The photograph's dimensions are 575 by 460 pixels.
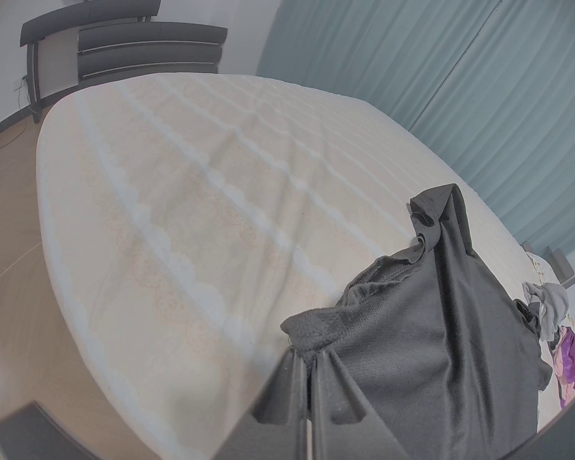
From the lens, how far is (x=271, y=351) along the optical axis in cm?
10.7

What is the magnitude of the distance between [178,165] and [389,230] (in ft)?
0.802

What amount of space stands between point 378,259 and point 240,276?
12.1 cm

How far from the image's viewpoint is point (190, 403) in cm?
7.8

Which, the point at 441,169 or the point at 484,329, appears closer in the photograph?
the point at 484,329

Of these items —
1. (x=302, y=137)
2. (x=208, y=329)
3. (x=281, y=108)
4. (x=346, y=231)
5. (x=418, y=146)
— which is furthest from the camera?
(x=418, y=146)

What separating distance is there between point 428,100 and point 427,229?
145.5cm

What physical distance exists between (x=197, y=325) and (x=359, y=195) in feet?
0.758

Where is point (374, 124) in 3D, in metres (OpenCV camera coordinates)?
(0.312, -0.398, 0.644)

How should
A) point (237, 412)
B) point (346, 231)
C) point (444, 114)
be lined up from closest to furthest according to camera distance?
point (237, 412) < point (346, 231) < point (444, 114)

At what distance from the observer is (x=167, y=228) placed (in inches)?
5.39

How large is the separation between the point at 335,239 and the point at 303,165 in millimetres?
115

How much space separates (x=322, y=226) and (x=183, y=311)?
13.8cm

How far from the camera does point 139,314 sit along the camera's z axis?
0.320 ft

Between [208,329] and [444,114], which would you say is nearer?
[208,329]

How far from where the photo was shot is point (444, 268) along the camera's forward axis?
20.5 cm

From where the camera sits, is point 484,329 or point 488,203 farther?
point 488,203

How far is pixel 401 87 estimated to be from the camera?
1123 millimetres

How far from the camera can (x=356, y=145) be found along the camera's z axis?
1.242ft

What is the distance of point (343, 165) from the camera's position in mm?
289

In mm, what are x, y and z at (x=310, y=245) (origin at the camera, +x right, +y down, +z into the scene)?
(20, 13, 169)

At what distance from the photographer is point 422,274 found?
188 millimetres

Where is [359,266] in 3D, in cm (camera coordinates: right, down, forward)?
(6.6, 3.3, 17.2)
